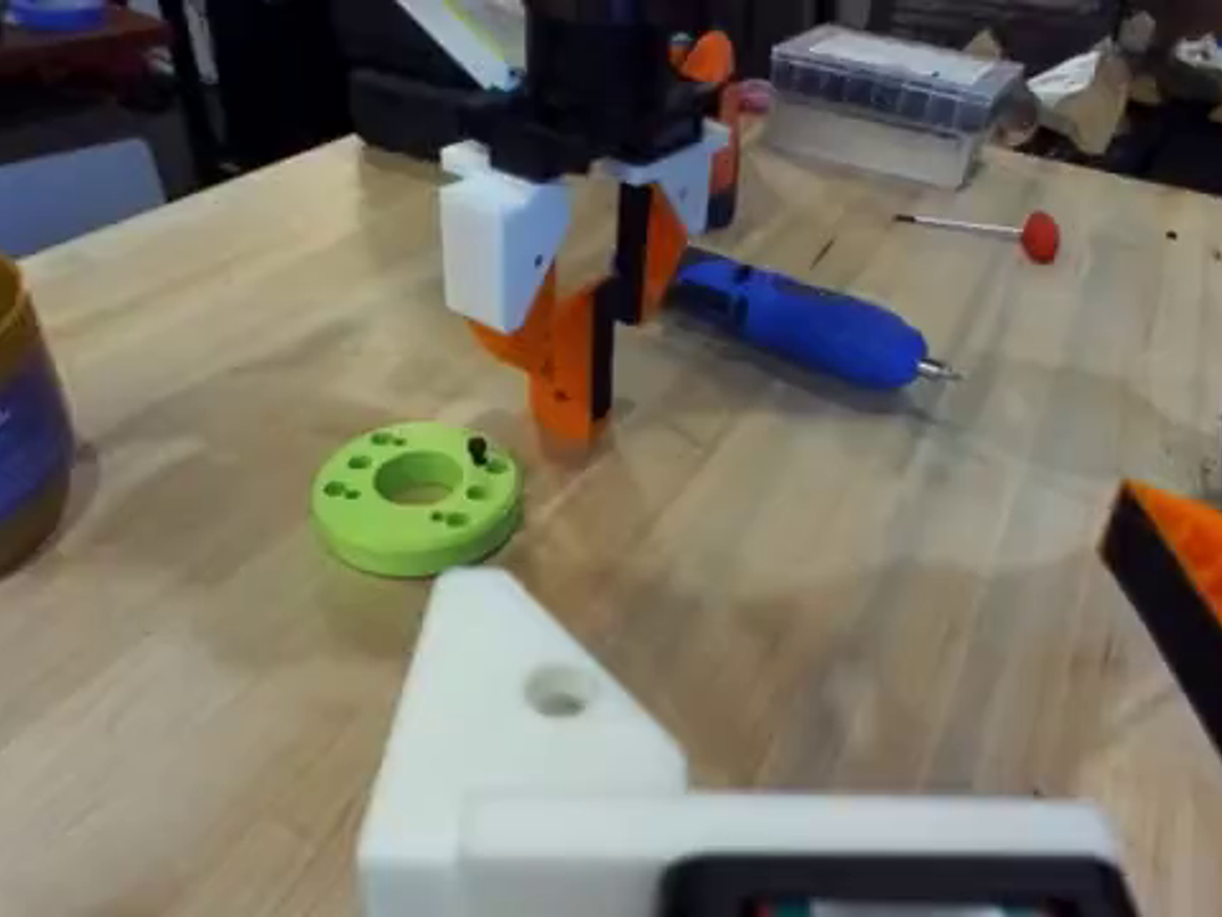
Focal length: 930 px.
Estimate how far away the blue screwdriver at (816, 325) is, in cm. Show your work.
Physical size ≈ 4.5 cm
Edge pixels: (803, 366), (829, 291)
Size in pixels = √((829 − 803)² + (366 − 291)²) = 79 px
Distance from the camera = focal length × physical size / size in pixels = 930 × 4.5 / 79 = 53.0 cm
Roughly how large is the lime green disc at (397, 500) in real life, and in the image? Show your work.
Physical size ≈ 8.6 cm
Edge pixels: (311, 500), (518, 500)
Size in pixels = 518 − 311 = 207 px
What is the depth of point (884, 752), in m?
0.340
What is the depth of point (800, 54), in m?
0.805
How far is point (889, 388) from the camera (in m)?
0.533
